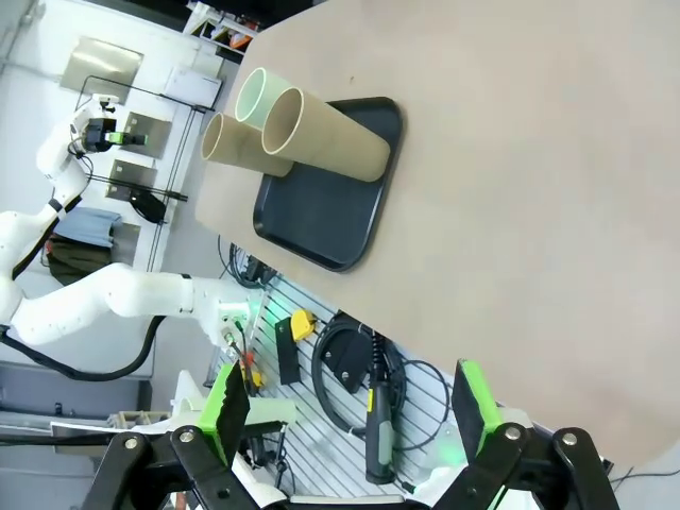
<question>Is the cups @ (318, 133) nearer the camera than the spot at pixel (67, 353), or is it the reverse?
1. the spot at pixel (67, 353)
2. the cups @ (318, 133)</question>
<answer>2.</answer>
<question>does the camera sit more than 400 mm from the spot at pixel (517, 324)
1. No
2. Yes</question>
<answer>1.</answer>
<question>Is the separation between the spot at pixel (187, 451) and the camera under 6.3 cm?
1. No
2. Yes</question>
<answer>1.</answer>
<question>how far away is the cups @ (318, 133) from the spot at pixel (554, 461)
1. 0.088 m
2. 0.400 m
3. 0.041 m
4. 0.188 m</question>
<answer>2.</answer>
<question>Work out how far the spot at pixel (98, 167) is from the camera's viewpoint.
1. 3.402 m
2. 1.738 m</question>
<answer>1.</answer>
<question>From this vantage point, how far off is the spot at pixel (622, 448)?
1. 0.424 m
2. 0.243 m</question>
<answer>2.</answer>
